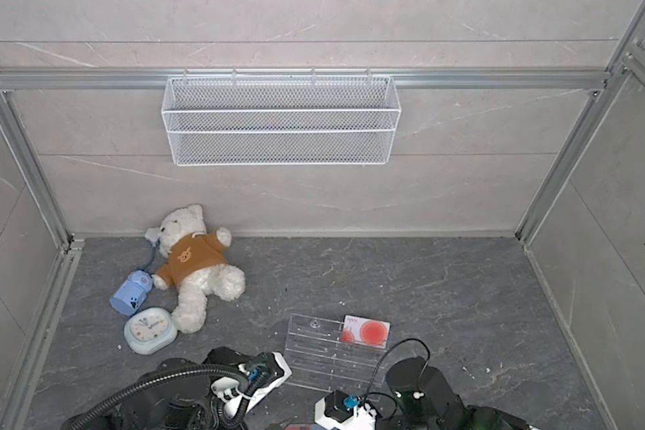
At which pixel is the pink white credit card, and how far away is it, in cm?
(355, 329), 94.1 cm
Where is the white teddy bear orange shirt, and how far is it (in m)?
(193, 266), 1.061 m
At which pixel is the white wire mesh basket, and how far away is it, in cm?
(240, 126), 90.2 cm
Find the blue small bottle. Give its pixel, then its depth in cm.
(129, 298), 104.6 cm
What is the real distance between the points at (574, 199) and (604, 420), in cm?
47.8
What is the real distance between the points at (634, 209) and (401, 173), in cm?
45.3
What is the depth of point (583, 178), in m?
1.070
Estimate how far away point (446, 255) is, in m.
1.199
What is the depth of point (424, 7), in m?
0.847
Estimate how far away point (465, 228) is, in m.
1.263
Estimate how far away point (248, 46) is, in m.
0.901
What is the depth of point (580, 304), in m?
1.099
